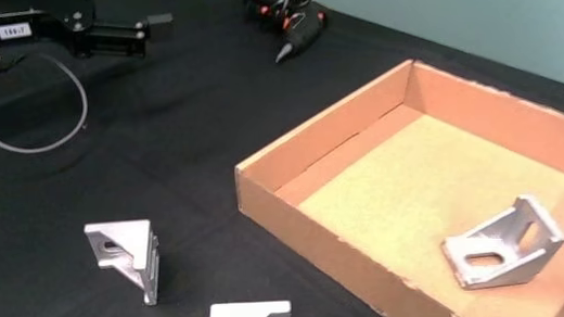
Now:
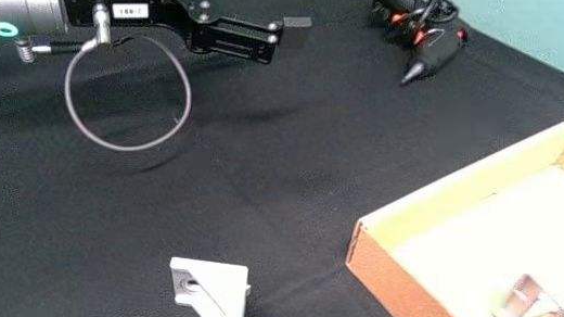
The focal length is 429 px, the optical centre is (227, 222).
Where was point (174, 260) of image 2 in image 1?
[87, 226]
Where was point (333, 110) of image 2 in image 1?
[220, 94]
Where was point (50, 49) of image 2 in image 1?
out of view
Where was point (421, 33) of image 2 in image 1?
[287, 19]
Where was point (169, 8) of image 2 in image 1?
[49, 24]
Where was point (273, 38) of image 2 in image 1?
[141, 34]
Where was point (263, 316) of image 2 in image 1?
[174, 260]
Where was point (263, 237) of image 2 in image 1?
[169, 203]
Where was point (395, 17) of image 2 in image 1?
[263, 9]
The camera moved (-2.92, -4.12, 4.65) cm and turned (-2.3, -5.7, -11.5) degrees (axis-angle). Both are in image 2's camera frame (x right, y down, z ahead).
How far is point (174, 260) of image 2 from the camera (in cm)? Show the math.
Same point in image 1: (87, 226)
Lens distortion: small
Without the rotation = (87, 226) rotated by (2.3, 5.7, 11.5) degrees = (136, 186)
Disparity in y = 186 - 260 = -74 px
Pixels from centre = 186 - 222 = -36 px
Depth = (focal length * move down - pixels from centre * move ahead) / disparity = (429 * (-4.12) - (-36) * 4.65) / (-74) = (-1767.48 - (-167.4)) / (-74) = -1600.08 / (-74) = 21.6 cm
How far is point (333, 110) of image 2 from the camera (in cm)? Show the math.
Same point in image 1: (220, 94)
Lens distortion: small
Without the rotation = (220, 94) rotated by (2.3, 5.7, 11.5) degrees = (291, 80)
Disparity in x = 291 - 333 = -42 px
Pixels from centre = 291 - 227 = 64 px
Depth = (focal length * move right - pixels from centre * move ahead) / disparity = (429 * (-2.92) - 64 * 4.65) / (-42) = (-1252.68 - 297.6) / (-42) = -1550.28 / (-42) = 36.9 cm
